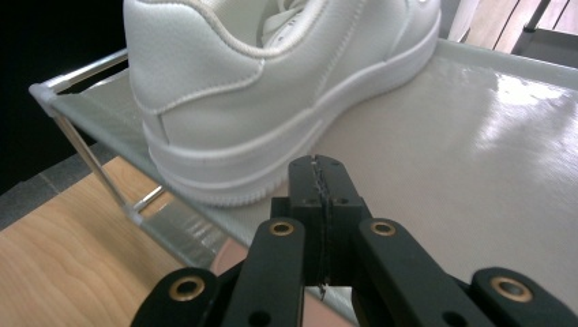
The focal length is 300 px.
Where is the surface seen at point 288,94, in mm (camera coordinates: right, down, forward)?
(0, -31, 136)

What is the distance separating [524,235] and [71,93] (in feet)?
1.11

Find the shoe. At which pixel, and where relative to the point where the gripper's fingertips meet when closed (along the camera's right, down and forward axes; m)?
[273, 87], offset (-0.015, -0.039, 0.015)

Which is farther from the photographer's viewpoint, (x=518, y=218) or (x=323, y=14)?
(x=518, y=218)

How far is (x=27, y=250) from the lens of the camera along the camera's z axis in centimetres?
35.6

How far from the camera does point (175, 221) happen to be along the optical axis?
1.212 feet

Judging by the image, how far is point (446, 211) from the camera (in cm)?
15.7

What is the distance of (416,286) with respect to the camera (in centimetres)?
5.4

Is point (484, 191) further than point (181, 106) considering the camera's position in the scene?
Yes

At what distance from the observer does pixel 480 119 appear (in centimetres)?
20.6

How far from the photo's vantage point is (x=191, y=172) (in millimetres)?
140

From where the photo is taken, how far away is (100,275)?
0.33 meters

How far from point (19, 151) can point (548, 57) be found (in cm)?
214.8

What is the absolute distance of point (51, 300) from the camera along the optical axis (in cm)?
31.4

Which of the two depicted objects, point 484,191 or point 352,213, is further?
point 484,191

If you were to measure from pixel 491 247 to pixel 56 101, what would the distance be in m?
0.31

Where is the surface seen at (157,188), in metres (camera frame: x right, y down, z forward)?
(-0.178, 0.035, 0.403)

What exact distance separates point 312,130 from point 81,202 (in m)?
0.38
